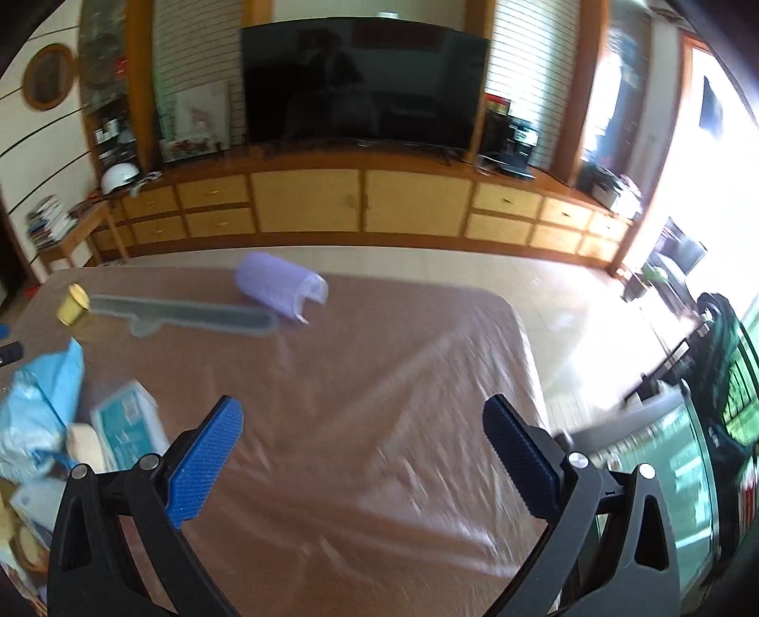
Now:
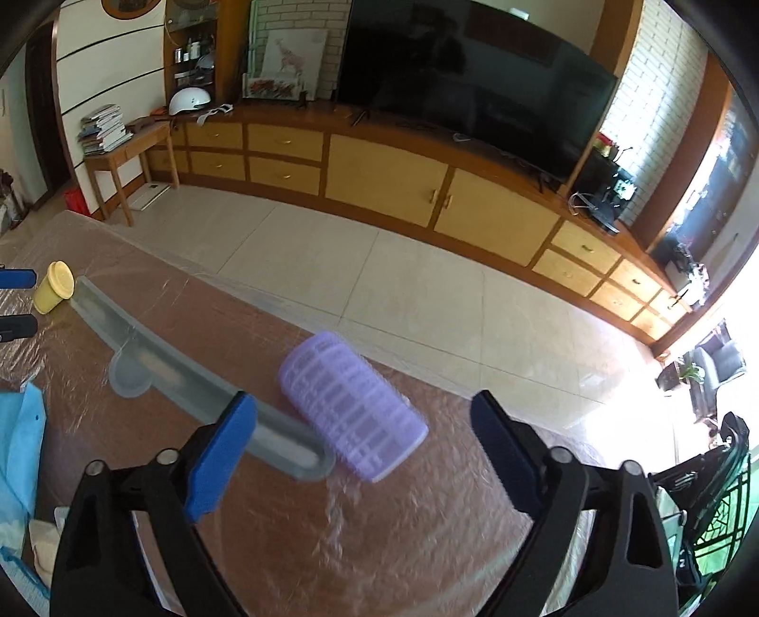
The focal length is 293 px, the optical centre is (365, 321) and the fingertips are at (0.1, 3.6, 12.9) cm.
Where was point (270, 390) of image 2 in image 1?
[234, 295]
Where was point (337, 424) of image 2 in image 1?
[272, 288]
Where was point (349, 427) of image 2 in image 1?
[279, 286]
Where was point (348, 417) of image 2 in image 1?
[275, 283]
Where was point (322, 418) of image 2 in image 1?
[263, 289]
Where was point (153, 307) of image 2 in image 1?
[151, 288]
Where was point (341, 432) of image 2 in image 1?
[275, 292]
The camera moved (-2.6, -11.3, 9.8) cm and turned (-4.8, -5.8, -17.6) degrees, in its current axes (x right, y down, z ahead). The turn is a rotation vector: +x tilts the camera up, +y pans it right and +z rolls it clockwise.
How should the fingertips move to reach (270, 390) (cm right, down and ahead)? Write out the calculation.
Match in image 1: (234, 295)
Lens distortion: small
Corrected for the turn = (234, 295) rotated by (4.8, 5.8, 17.6) degrees = (283, 238)
Disparity in y = 238 - 390 = -152 px
Pixels from centre = 238 - 321 = -83 px
Depth = (focal length × move down - pixels from centre × move ahead) / disparity = (293 × (-11.3) - (-83) × 9.8) / (-152) = (-3310.9 - (-813.4)) / (-152) = -2497.5 / (-152) = 16.4 cm
Right of the camera ≈ -5.7 cm
Down from the camera ≈ 4.1 cm
From the fingertips = (right, down, depth) - fingertips = (-5.7, 4.1, 16.4) - (0.1, 3.6, 12.9) = (-5.8, 0.5, 3.5) cm
Would the fingertips close on that exact spot? no
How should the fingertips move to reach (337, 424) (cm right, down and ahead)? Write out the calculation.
Match in image 1: (272, 288)
Lens distortion: small
Corrected for the turn = (272, 288) rotated by (4.8, 5.8, 17.6) degrees = (320, 242)
Disparity in y = 242 - 424 = -182 px
Pixels from centre = 242 - 321 = -79 px
Depth = (focal length × move down - pixels from centre × move ahead) / disparity = (293 × (-11.3) - (-79) × 9.8) / (-182) = (-3310.9 - (-774.2)) / (-182) = -2536.7 / (-182) = 13.9 cm
Right of the camera ≈ -1.4 cm
Down from the camera ≈ 5.1 cm
From the fingertips = (right, down, depth) - fingertips = (-1.4, 5.1, 13.9) - (0.1, 3.6, 12.9) = (-1.5, 1.5, 1.0) cm
Would the fingertips close on that exact spot? maybe
